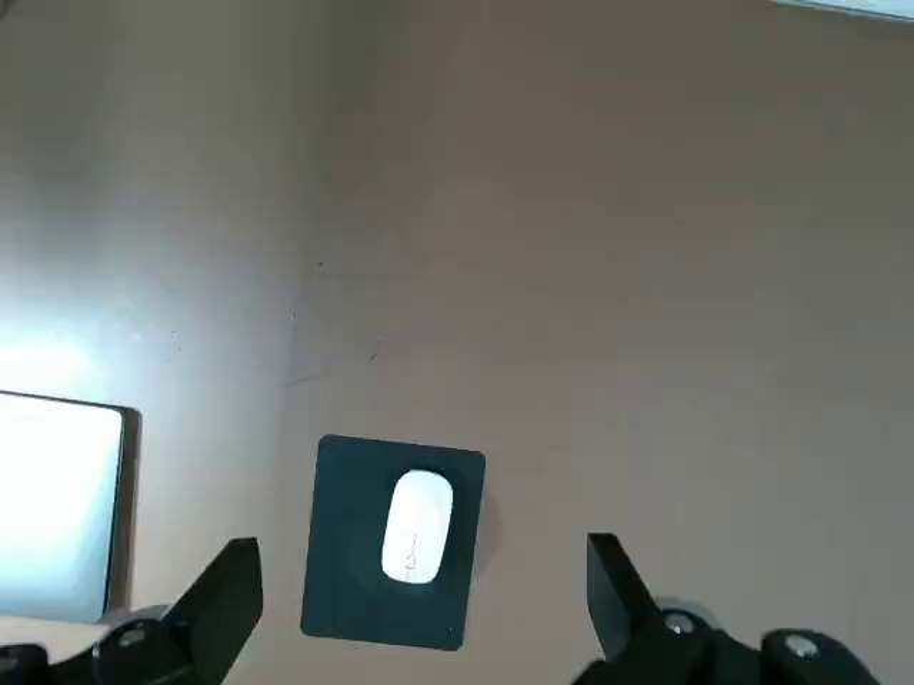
Longest side of the white mouse — how long?
(A) 15.2 cm
(B) 10.8 cm
(C) 7.6 cm
=> B
